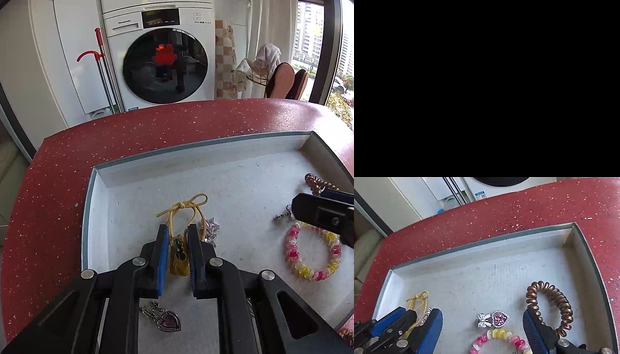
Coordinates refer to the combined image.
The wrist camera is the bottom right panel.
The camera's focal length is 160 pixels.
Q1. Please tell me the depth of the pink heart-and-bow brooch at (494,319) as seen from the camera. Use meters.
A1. Its depth is about 0.152 meters.

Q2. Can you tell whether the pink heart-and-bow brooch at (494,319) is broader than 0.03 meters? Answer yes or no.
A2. No

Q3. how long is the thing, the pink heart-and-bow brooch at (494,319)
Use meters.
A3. It comes to about 0.033 meters.

